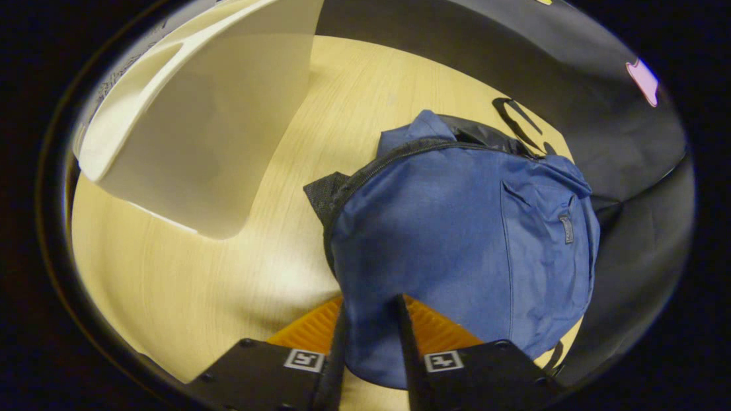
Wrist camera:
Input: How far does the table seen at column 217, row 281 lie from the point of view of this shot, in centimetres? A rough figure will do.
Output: 14 cm.
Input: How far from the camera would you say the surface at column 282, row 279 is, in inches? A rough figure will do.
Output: 6 in.
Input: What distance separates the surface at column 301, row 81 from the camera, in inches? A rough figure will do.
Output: 7 in.
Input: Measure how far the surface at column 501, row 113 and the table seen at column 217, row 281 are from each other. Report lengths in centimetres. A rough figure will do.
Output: 48 cm.
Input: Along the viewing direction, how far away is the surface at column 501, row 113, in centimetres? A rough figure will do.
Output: 30 cm.
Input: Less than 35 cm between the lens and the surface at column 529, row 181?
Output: Yes.
